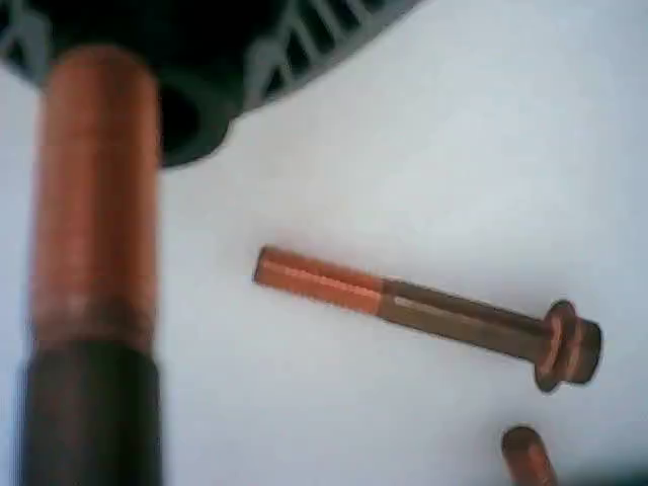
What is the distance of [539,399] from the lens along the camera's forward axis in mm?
199

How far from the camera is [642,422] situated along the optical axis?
7.89 inches

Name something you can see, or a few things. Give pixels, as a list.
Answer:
- matte black tubular sleeve [92, 415]
